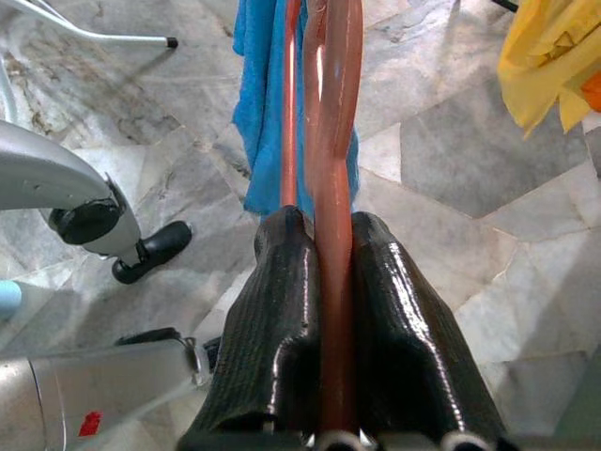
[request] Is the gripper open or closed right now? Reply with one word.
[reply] Closed
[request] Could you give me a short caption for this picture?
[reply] Robot gripper above a patterned stone-look floor
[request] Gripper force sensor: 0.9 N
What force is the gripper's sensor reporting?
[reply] The gripper force sensor reads 0.9 N.
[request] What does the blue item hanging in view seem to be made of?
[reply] It looks like soft, towel-like fabric.
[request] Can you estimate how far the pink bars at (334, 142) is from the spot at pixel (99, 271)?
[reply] 34.4 in.
